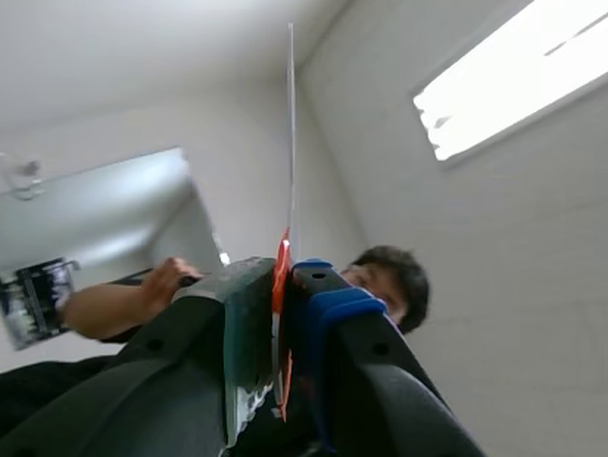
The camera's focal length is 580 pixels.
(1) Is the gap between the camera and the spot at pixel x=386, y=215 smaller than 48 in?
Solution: No.
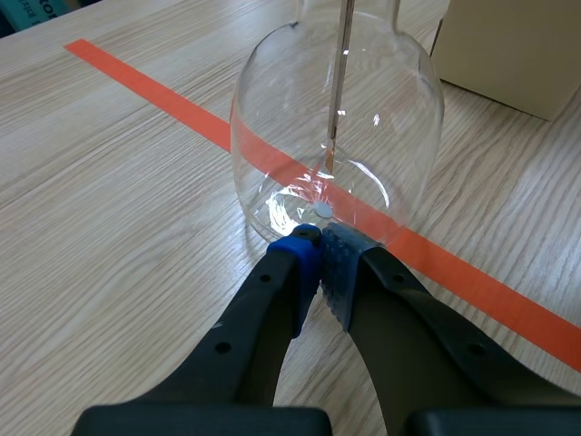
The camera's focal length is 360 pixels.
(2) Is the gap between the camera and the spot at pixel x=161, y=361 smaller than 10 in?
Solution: Yes.
